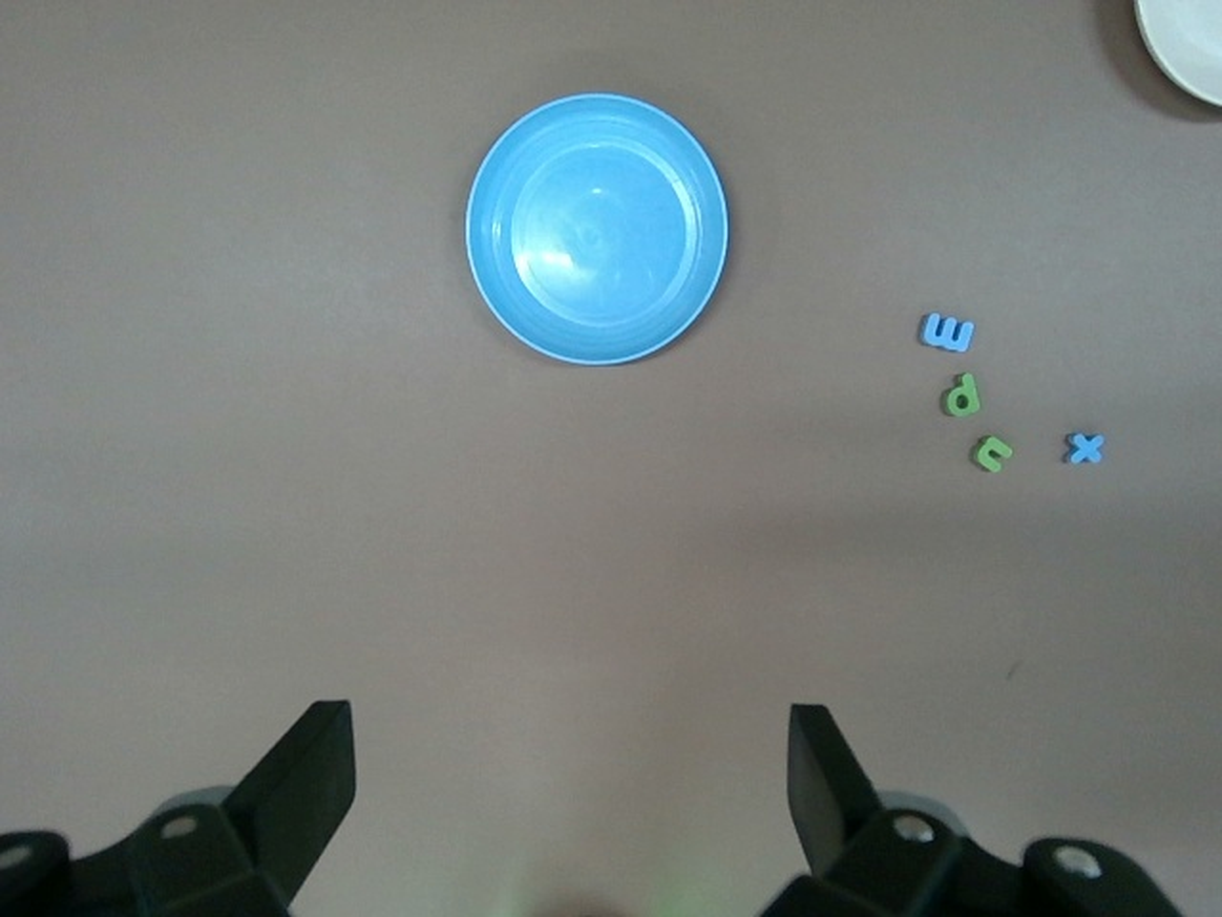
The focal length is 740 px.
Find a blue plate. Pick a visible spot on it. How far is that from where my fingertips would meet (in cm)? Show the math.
Where the fingertips would meet: pixel (570, 746), depth: about 16.4 cm
Blue plate: pixel (596, 209), depth: about 57.6 cm
Forward = object depth - fingertip depth = 57.6 - 16.4 = 41.2 cm
Right of the fingertips: about -0.6 cm
Down from the fingertips: about -26.3 cm
Total distance = sqrt(forward^2 + right^2 + down^2) = sqrt(41.2^2 + (-0.6)^2 + (-26.3)^2) = 48.9 cm
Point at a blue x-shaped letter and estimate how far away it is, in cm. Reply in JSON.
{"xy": [1083, 447], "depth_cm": 59.4}
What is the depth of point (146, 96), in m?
0.58
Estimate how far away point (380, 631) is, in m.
0.65
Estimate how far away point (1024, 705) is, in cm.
64.1
